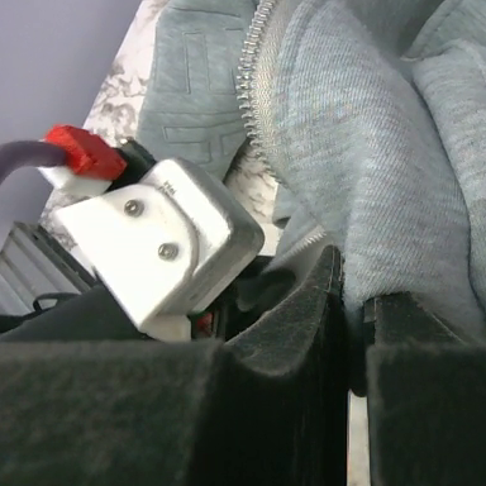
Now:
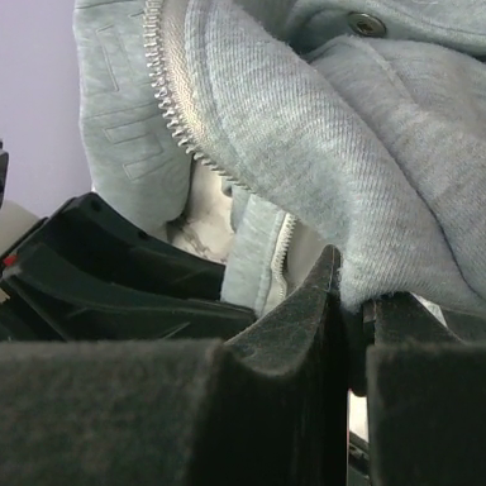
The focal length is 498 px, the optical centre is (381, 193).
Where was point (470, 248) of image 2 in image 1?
moved
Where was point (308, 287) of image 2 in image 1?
on the gripper
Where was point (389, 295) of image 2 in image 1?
on the gripper
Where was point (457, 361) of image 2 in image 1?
on the gripper
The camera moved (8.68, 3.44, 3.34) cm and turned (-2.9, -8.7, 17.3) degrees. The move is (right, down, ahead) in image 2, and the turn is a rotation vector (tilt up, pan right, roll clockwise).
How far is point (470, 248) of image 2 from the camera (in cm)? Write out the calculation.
Match in image 1: it moved, so can't triangulate
Depth ≈ 12.4 cm
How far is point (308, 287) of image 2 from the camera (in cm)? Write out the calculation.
Match in image 1: it moves with the camera, so can't triangulate
Depth ≈ 10.6 cm
